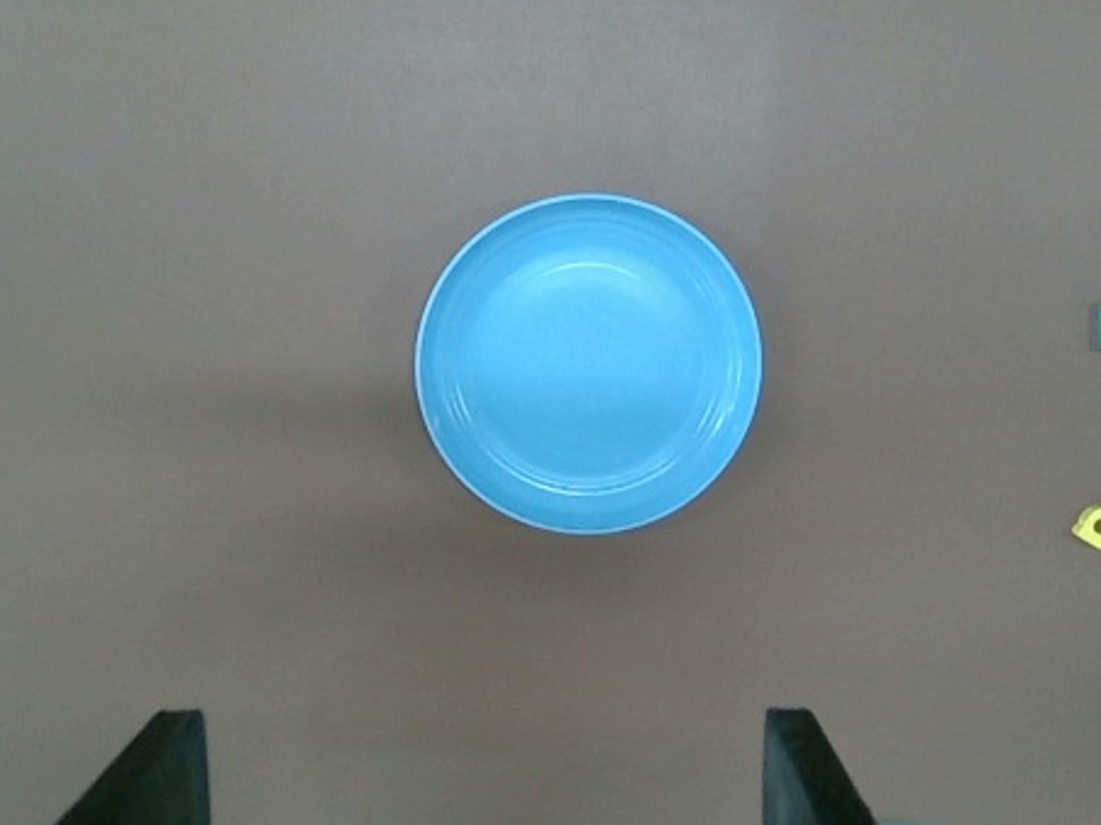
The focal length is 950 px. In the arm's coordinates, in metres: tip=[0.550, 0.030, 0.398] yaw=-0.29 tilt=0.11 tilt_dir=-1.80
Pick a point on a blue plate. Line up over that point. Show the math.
Blue plate: pixel (592, 342)
Spot straight below the gripper: (524, 342)
Error right in the picture: about 0.040 m
Error up in the picture: about -0.002 m
Picture right, in the arm's axes = (cos(yaw), sin(yaw)) = (cos(-0.29), sin(-0.29)) = (0.958, -0.286)
Picture up, in the arm's axes = (-sin(yaw), cos(yaw)) = (0.286, 0.958)
Move = error right * picture right + error up * picture up = 0.040 * (0.958, -0.286) + (-0.002) * (0.286, 0.958) = (0.038, -0.013) m
Goal = tip + move = (0.550, 0.030) + (0.038, -0.013) = (0.588, 0.017) m
Length of the move = sqrt(0.038^2 + (-0.013)^2) = 0.040 m
Lined up before the move (within 0.02 m)? 0.040 >= 0.02, so no
